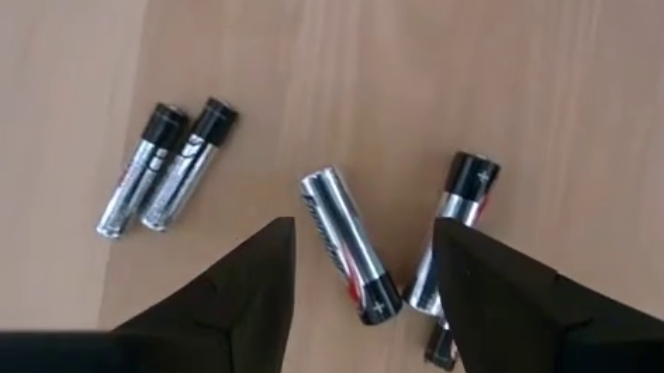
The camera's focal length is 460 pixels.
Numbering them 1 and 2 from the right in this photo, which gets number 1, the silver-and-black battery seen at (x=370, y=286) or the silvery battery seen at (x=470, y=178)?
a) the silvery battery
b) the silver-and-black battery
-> a
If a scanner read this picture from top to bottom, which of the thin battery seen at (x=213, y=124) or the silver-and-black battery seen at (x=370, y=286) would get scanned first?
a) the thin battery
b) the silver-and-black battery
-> a
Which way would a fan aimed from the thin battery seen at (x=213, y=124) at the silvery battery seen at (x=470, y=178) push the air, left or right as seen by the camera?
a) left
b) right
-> b
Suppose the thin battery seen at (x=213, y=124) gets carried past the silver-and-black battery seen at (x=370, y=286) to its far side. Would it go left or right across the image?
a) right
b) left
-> a
